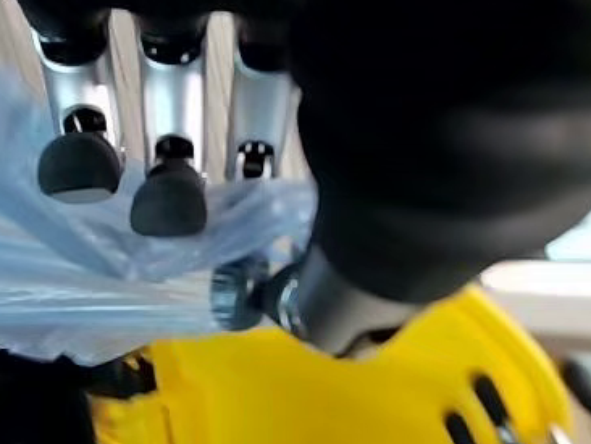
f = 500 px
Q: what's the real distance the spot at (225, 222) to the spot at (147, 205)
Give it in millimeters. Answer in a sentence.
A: The spot at (147, 205) lies at a distance from the spot at (225, 222) of about 26mm.
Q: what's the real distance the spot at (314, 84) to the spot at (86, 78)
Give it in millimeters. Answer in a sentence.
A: The spot at (86, 78) lies at a distance from the spot at (314, 84) of about 91mm.
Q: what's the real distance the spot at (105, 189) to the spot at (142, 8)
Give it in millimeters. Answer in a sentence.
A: The spot at (142, 8) lies at a distance from the spot at (105, 189) of about 65mm.
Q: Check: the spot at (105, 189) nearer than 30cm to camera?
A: yes
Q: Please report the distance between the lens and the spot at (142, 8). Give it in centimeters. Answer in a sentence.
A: The estimated depth of the spot at (142, 8) from the camera is 9.1cm.
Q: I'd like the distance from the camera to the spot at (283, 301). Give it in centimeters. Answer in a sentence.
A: The depth of the spot at (283, 301) is 11.9cm.
